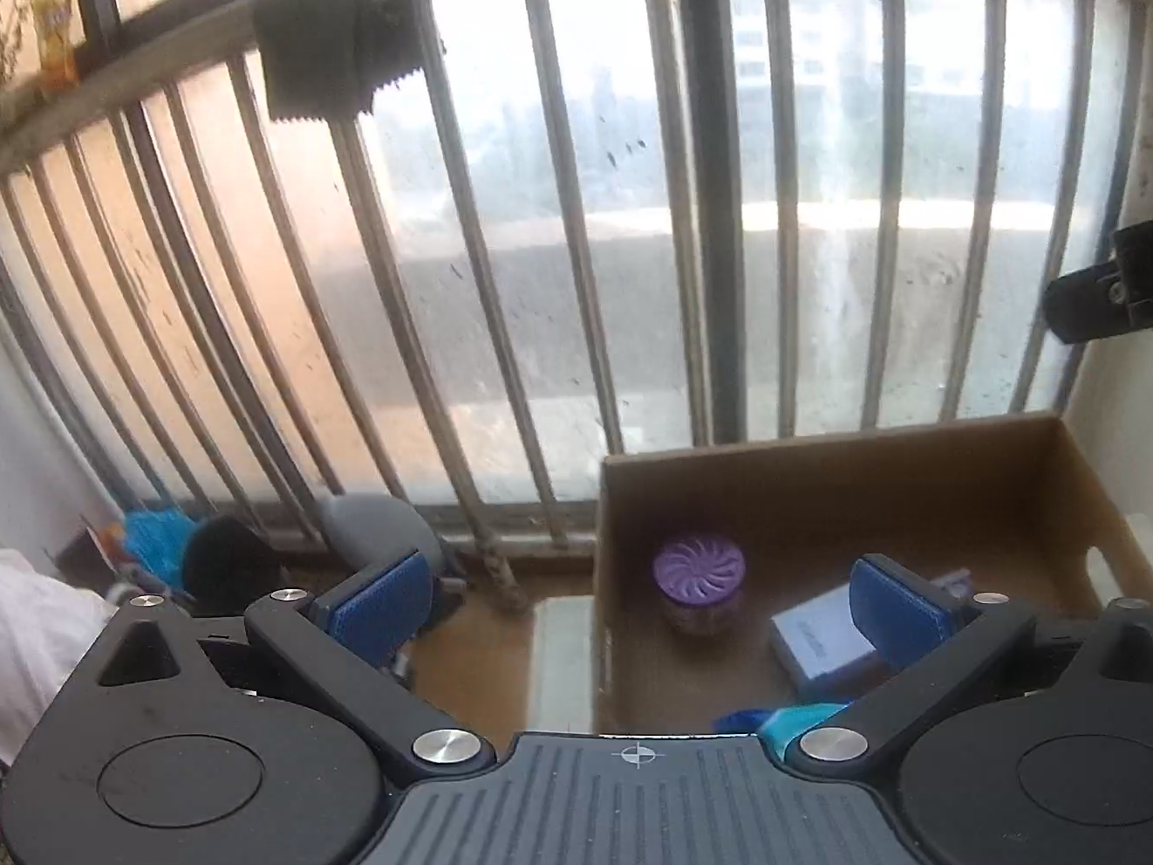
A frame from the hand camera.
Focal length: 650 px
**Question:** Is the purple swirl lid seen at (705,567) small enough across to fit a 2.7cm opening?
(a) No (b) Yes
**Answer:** a

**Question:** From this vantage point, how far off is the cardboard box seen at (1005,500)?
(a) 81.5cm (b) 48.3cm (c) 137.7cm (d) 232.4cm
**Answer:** b

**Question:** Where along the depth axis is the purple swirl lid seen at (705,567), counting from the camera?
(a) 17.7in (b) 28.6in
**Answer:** a

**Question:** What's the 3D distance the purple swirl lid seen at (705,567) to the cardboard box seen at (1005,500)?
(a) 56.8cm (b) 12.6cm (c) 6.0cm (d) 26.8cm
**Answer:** d

